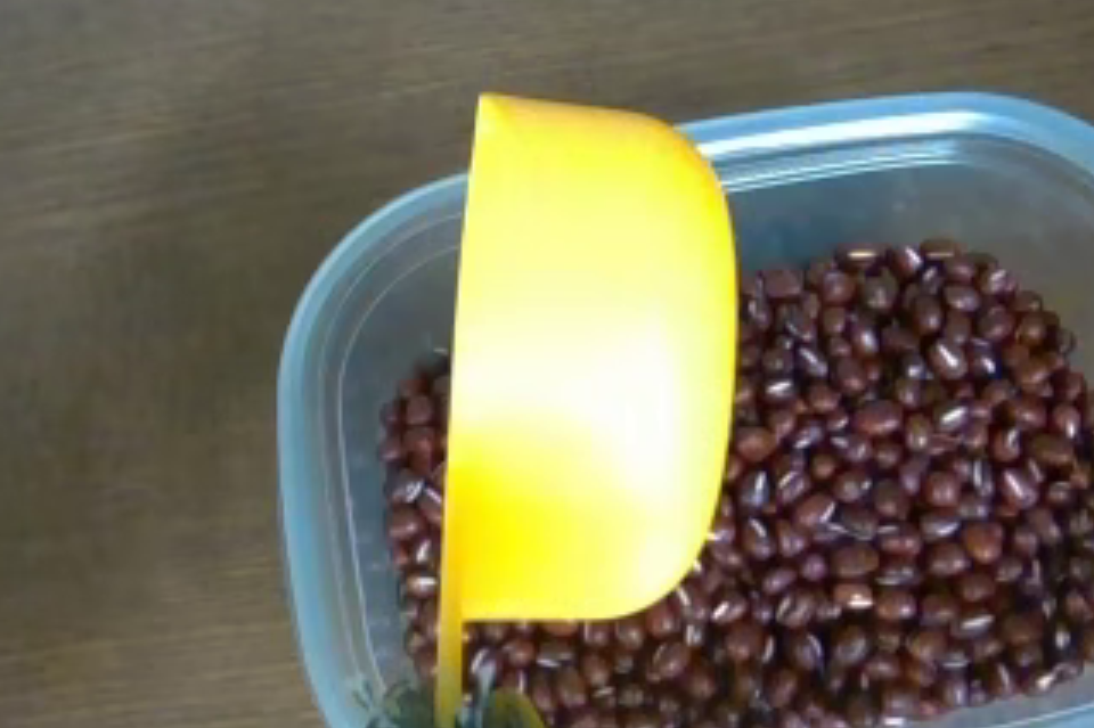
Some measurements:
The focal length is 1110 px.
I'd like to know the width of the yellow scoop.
roughly 2.8 centimeters
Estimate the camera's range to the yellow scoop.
roughly 10.9 centimeters
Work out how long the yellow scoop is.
roughly 5.4 centimeters
